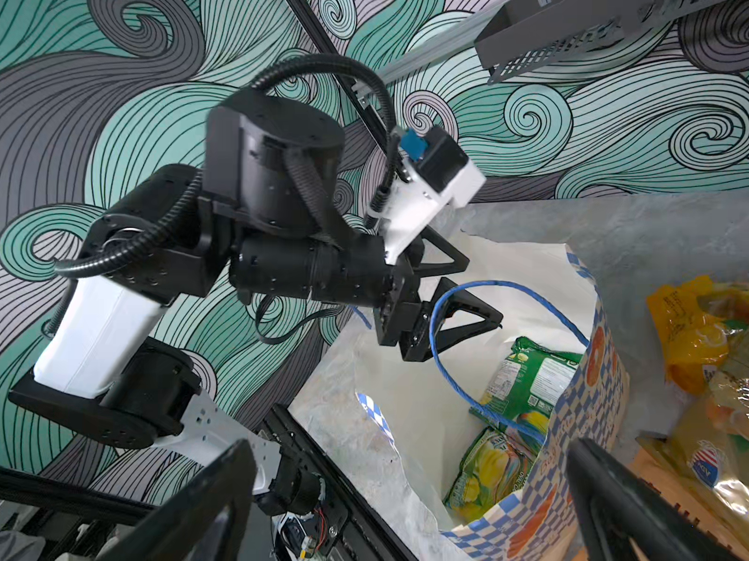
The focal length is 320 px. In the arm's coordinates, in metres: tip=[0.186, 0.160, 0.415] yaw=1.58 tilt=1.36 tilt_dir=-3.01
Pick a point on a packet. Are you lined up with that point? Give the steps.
Packet: pixel (495, 464)
Going straight down, the gripper lands: below the picture
Error right in the picture ~ -0.077 m
Error up in the picture ~ 0.129 m
Picture right, in the arm's axes = (cos(yaw), sin(yaw)) = (cos(1.58), sin(1.58)) = (-0.009, 1.000)
Picture up, in the arm's axes = (-sin(yaw), cos(yaw)) = (-1.000, -0.009)
Move = error right * picture right + error up * picture up = -0.077 * (-0.009, 1.000) + 0.129 * (-1.000, -0.009) = (-0.128, -0.078) m
New position = tip + move = (0.186, 0.160) + (-0.128, -0.078) = (0.058, 0.082) m
Length of the move = sqrt((-0.128)**2 + (-0.078)**2) = 0.150 m
Lined up (within 0.02 m)? 0.150 >= 0.02, so no
